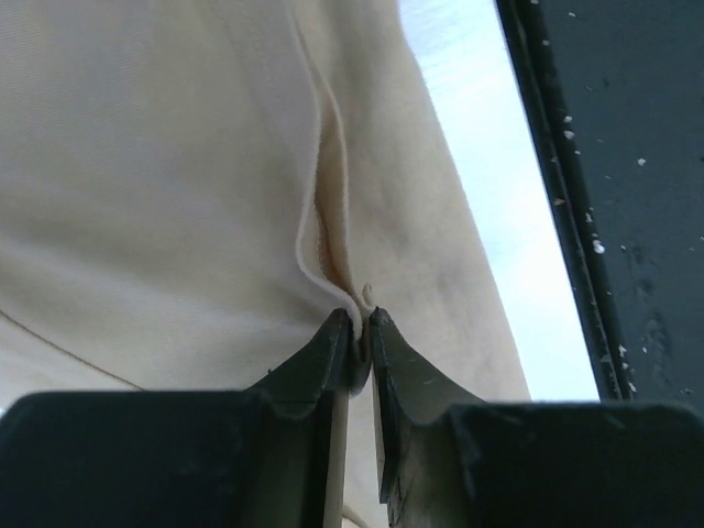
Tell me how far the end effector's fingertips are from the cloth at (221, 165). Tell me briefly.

Straight-line range from the fingertips to the cloth: 7.2 centimeters.

